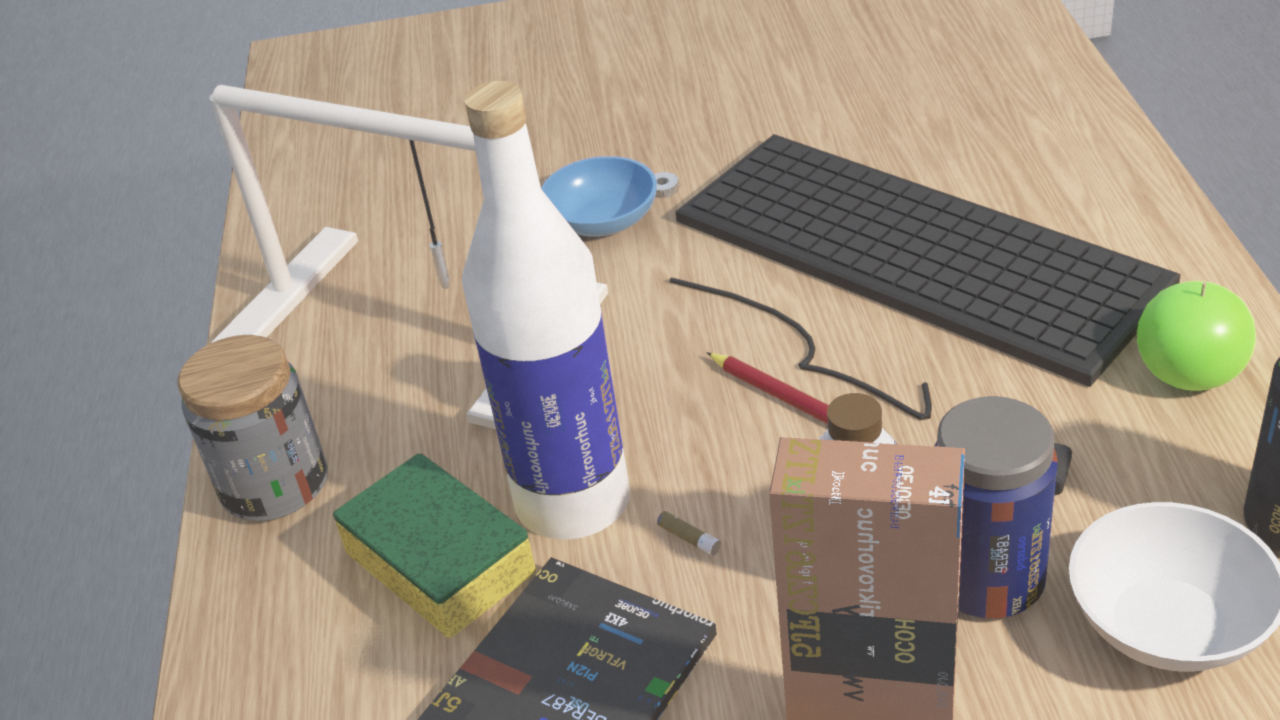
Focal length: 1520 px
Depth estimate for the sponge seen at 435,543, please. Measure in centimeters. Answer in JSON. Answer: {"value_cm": 91.9}
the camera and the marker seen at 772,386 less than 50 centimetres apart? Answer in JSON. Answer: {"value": false}
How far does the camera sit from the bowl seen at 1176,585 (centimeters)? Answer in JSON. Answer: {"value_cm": 87.6}
